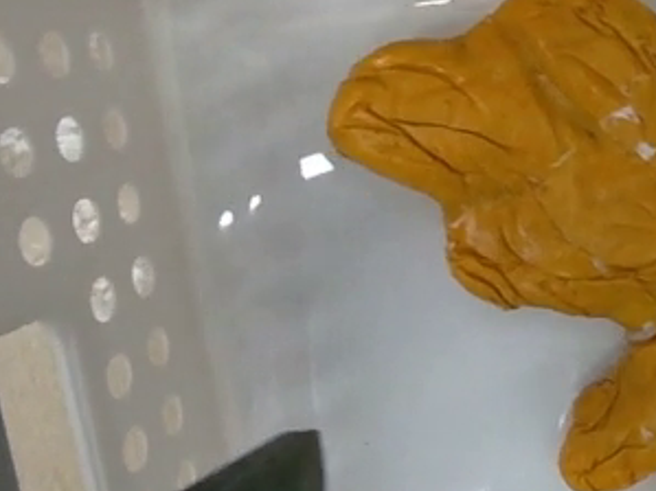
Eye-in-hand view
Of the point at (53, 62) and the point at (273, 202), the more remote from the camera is the point at (273, 202).
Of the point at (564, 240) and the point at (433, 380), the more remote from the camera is the point at (433, 380).
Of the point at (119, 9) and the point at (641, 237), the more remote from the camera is the point at (119, 9).
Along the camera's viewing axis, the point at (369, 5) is 19.8 cm out.
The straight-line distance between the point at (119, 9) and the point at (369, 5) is 4.9 cm.
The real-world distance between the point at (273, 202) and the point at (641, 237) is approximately 8.1 cm.
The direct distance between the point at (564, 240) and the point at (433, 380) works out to 5.3 cm.
